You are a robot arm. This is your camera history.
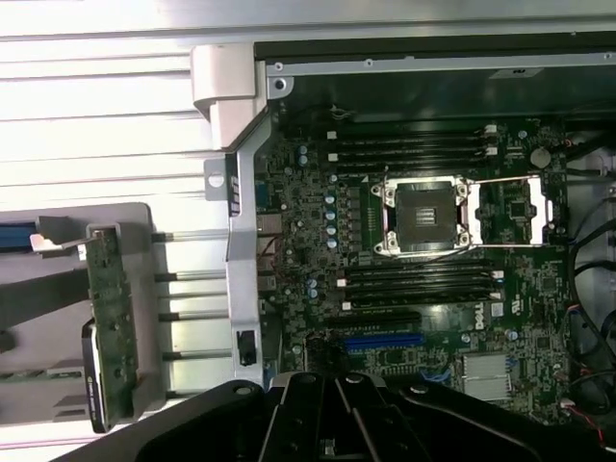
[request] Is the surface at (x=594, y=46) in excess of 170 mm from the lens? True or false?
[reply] true
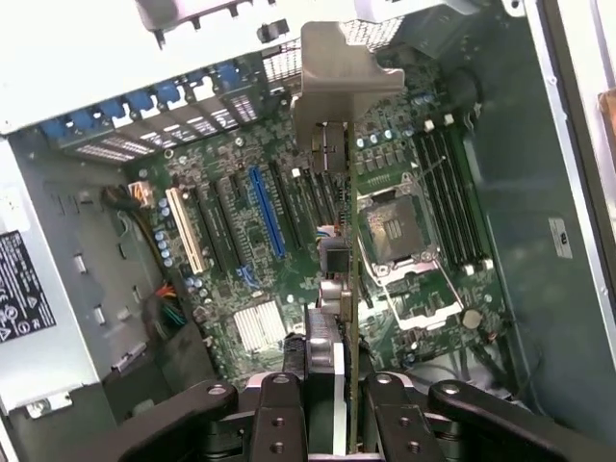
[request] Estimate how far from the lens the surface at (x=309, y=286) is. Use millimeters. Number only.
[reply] 385
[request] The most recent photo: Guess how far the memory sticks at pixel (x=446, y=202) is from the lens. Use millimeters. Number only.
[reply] 380
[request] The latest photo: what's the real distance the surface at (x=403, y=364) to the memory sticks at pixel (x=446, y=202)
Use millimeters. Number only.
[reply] 172
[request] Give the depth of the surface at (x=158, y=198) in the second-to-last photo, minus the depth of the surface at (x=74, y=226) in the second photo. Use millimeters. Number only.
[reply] 106
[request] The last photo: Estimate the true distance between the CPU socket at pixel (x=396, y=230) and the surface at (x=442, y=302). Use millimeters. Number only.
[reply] 90
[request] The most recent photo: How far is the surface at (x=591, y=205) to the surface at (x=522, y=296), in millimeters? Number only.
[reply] 146
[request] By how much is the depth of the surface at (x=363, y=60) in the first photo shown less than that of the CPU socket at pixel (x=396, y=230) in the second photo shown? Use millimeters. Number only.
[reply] 173
